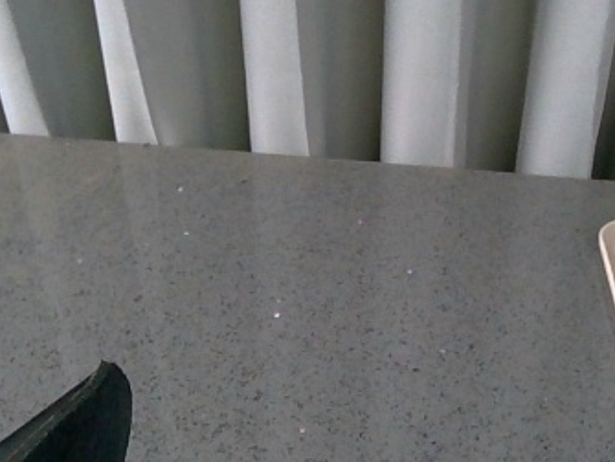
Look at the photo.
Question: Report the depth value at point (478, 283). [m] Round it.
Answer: It's 0.53 meters away.

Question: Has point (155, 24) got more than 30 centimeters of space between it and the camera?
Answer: yes

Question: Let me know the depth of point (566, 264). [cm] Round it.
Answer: 55 centimeters from the camera.

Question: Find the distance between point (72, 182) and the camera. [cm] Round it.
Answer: Its depth is about 69 centimeters.

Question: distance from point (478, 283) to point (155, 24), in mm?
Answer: The distance is about 369 millimeters.

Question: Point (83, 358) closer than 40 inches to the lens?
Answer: yes

